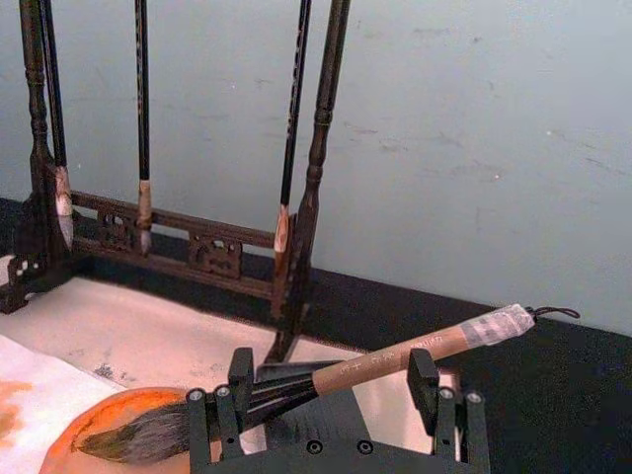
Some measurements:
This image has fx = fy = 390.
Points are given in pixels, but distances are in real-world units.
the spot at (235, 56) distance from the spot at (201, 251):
24.9 centimetres
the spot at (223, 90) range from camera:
47.1 centimetres
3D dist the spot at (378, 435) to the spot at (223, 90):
40.6 centimetres
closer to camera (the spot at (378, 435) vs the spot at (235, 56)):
the spot at (378, 435)
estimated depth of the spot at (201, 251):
34.5 centimetres
